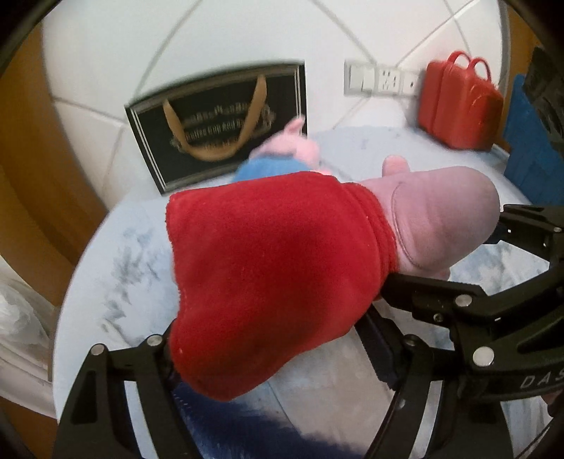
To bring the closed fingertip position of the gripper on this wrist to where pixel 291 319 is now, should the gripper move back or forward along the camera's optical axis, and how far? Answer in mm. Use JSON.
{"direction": "back", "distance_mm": 60}

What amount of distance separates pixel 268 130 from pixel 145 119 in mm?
189

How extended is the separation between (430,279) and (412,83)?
1.901 feet

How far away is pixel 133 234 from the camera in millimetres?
284

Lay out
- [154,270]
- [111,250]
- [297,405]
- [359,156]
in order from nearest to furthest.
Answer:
1. [297,405]
2. [154,270]
3. [111,250]
4. [359,156]

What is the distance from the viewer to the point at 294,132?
0.905ft

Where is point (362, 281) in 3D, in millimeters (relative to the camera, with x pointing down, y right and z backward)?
(17, 33, -81)

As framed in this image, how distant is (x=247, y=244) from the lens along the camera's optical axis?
0.074m

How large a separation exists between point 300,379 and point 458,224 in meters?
0.160

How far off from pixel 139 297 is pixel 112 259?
101 mm

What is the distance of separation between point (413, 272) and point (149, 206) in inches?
14.90

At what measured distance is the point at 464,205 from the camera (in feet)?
0.236

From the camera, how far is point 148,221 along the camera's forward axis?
0.298m

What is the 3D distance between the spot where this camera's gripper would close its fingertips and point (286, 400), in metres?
0.098

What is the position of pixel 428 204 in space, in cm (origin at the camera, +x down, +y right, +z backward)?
(-1.6, 7.0, -8.5)

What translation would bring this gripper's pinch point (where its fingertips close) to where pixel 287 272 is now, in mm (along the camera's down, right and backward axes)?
(-24, 2, 58)

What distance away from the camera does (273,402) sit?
0.461 ft

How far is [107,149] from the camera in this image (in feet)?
1.046

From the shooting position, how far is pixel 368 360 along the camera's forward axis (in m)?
0.157

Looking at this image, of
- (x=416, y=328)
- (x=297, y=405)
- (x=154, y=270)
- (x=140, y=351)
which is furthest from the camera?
(x=154, y=270)

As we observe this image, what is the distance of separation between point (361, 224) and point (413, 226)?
0.029 meters

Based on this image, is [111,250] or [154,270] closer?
[154,270]

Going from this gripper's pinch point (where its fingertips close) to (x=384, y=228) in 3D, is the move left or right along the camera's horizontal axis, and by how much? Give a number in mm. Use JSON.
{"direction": "right", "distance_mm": 48}

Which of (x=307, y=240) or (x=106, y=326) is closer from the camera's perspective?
(x=307, y=240)

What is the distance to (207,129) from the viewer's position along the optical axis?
277 mm

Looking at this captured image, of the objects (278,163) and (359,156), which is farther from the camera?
(359,156)

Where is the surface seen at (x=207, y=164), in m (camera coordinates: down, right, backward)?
(-0.118, -0.117, -0.318)
